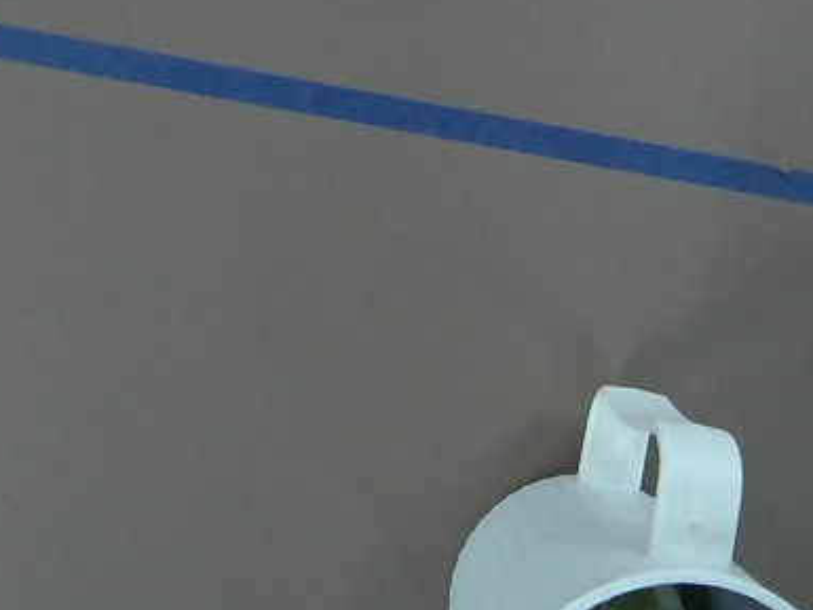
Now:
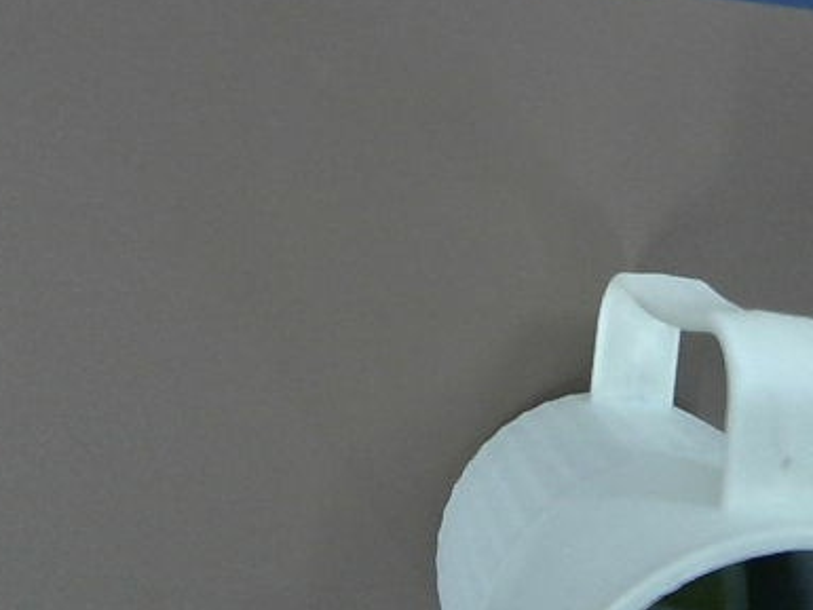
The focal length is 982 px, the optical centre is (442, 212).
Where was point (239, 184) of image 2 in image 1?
[326, 302]
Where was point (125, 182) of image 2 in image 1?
[242, 295]
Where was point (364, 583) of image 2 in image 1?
out of view
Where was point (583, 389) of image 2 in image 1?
[573, 471]
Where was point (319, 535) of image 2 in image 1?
[367, 576]
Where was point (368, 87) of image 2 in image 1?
[427, 235]
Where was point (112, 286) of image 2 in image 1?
[225, 373]
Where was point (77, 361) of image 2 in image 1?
[194, 429]
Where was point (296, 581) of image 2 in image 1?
out of view
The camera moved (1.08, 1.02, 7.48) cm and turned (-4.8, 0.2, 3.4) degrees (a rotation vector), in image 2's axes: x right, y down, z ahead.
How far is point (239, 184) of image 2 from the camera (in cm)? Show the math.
Same point in image 1: (326, 302)
Lens distortion: small
With the camera's turn undone = (326, 302) rotated by (4.8, -0.2, -3.4) degrees = (326, 226)
Shift in x = 326 - 239 = 87 px
Pixels from centre = 326 - 442 = -116 px
Depth = (focal length * move right - pixels from centre * move ahead) / shift = (982 * 1.08 - (-116) * 7.48) / 87 = (1060.56 - (-867.68)) / 87 = 1928.24 / 87 = 22.2 cm
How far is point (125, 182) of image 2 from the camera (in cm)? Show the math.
Same point in image 1: (242, 295)
Lens distortion: small
With the camera's turn undone = (242, 295) rotated by (4.8, -0.2, -3.4) degrees = (242, 224)
Shift in x = 242 - 125 = 117 px
Pixels from centre = 242 - 442 = -200 px
Depth = (focal length * move right - pixels from centre * move ahead) / shift = (982 * 1.08 - (-200) * 7.48) / 117 = (1060.56 - (-1496)) / 117 = 2556.56 / 117 = 21.9 cm
